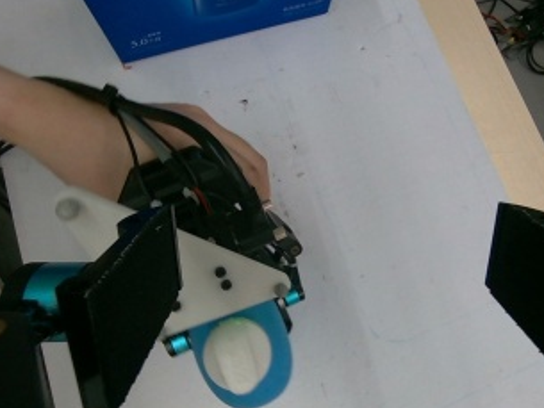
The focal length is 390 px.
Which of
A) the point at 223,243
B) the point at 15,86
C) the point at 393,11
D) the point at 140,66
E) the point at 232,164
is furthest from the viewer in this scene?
the point at 393,11

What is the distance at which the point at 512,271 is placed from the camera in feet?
0.29

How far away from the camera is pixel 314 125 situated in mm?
429

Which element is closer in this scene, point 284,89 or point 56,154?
point 56,154

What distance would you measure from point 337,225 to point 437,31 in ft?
0.96

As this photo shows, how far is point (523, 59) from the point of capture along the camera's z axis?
3.978 feet

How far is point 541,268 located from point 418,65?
428mm

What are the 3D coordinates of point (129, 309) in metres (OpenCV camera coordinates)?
(-0.027, 0.020, 0.075)

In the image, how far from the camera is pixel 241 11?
0.41 metres

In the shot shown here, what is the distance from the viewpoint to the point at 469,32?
0.48 meters

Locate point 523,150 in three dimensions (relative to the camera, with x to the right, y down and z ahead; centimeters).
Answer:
(30.7, -6.5, 45.5)

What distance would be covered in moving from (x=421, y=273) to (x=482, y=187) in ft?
0.40

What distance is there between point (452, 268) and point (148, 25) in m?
0.40

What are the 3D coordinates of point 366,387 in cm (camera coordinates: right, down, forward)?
(9.3, 18.1, 37.7)

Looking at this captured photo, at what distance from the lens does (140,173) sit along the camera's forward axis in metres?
0.20

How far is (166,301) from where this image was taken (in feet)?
0.30

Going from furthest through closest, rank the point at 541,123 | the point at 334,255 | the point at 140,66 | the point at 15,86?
the point at 541,123
the point at 140,66
the point at 334,255
the point at 15,86

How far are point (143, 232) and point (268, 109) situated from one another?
1.200 ft

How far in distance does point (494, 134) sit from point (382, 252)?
21.3cm

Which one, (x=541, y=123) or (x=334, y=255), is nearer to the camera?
(x=334, y=255)

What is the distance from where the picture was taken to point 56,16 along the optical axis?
0.44m

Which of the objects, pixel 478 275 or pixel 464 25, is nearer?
pixel 478 275

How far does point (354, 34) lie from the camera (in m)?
0.45
